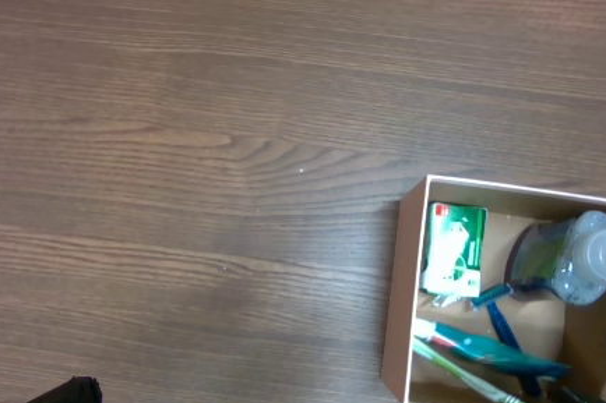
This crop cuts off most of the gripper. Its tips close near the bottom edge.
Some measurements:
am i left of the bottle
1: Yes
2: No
1: Yes
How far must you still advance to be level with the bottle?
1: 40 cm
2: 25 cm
2: 25 cm
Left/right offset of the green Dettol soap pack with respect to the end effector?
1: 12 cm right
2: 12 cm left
1: 12 cm right
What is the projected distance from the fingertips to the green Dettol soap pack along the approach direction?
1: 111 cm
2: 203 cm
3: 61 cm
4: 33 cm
4: 33 cm
